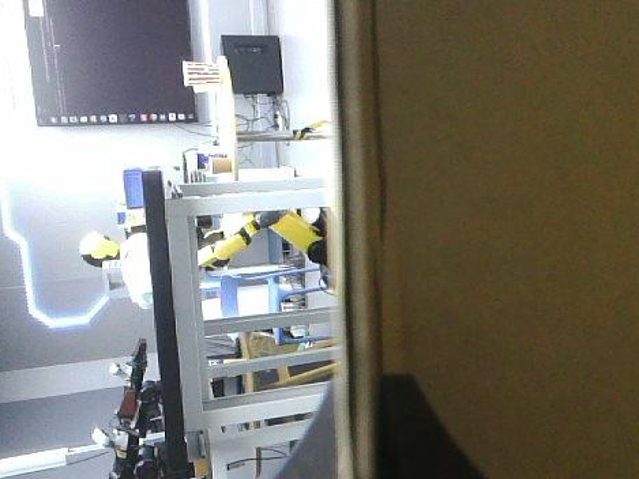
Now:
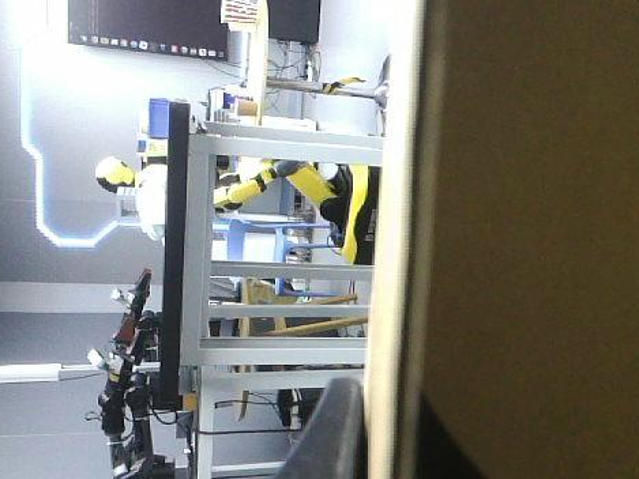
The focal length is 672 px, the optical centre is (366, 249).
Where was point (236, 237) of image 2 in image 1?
[229, 293]
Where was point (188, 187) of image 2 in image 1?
[170, 252]
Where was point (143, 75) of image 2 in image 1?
[117, 147]
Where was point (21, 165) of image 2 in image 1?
[6, 252]
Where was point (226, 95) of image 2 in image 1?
[200, 156]
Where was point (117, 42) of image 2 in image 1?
[87, 119]
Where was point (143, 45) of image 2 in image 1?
[113, 118]
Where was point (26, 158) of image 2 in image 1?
[10, 245]
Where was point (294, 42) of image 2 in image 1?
[261, 95]
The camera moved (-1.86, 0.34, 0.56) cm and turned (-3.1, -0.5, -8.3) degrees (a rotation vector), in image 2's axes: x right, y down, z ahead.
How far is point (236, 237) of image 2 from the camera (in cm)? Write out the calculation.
Same point in image 1: (229, 293)
Lens distortion: small
Corrected for the turn = (229, 293) rotated by (3.1, 0.5, 8.3) degrees = (233, 237)
Disparity in x = 233 − 236 = -3 px, too small to triangulate
Depth by eye ≈ 438.4 cm
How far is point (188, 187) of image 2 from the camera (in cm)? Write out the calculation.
Same point in image 1: (170, 252)
Lens distortion: small
Corrected for the turn = (170, 252) rotated by (3.1, 0.5, 8.3) degrees = (180, 188)
Disparity in x = 180 − 188 = -8 px, too small to triangulate
Depth by eye ≈ 164.6 cm
